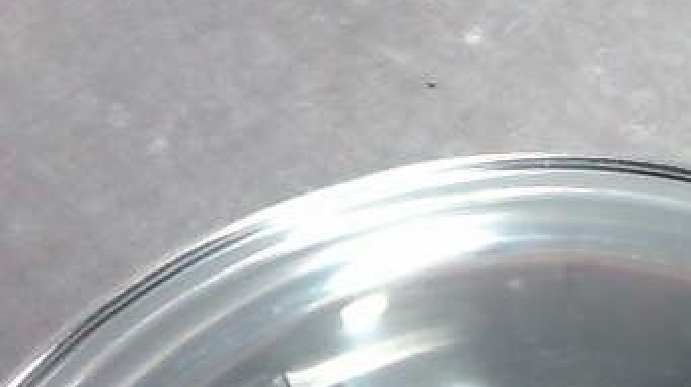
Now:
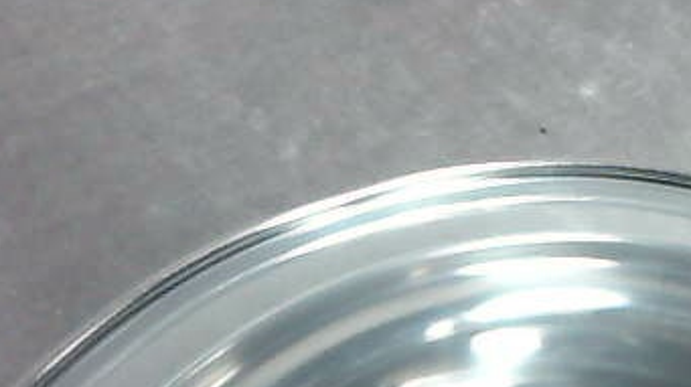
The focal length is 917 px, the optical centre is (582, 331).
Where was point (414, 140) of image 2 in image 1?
[293, 114]
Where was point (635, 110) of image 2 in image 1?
[526, 51]
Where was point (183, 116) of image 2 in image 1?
[35, 123]
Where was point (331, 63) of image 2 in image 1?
[191, 45]
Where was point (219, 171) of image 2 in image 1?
[83, 175]
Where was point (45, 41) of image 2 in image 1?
out of view
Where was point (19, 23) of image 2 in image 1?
out of view
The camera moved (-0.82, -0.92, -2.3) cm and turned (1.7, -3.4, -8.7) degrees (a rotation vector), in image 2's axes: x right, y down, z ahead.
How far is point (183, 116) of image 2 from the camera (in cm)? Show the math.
In image 1: (35, 123)
Lens distortion: small
With the camera's turn undone = (35, 123) rotated by (-1.7, 3.4, 8.7) degrees = (144, 84)
Parallax in x = 144 − 183 = -39 px
Pixels from centre = 144 − 582 = -438 px
Depth = (focal length × move right − pixels from centre × move ahead) ÷ parallax = (917 × (-0.82) − (-438) × (-2.3)) ÷ (-39) = (-751.94 − 1007.4) ÷ (-39) = -1759.34 ÷ (-39) = 45.1 cm
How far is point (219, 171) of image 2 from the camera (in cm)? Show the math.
In image 1: (83, 175)
Lens distortion: small
With the camera's turn undone = (83, 175) rotated by (-1.7, 3.4, 8.7) degrees = (180, 140)
Parallax in x = 180 − 219 = -39 px
Pixels from centre = 180 − 582 = -402 px
Depth = (focal length × move right − pixels from centre × move ahead) ÷ parallax = (917 × (-0.82) − (-402) × (-2.3)) ÷ (-39) = (-751.94 − 924.6) ÷ (-39) = -1676.54 ÷ (-39) = 43.0 cm
